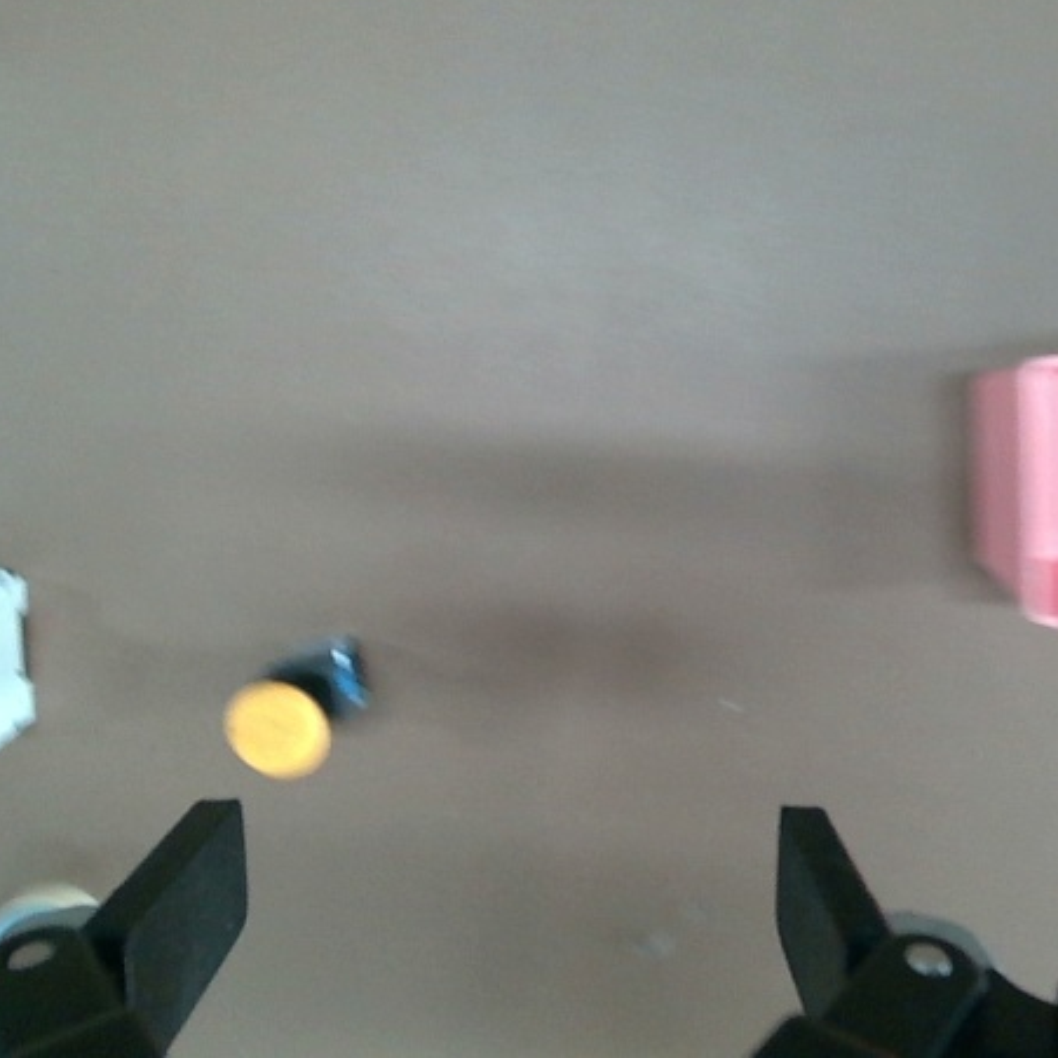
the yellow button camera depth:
37 cm
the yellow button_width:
4 cm
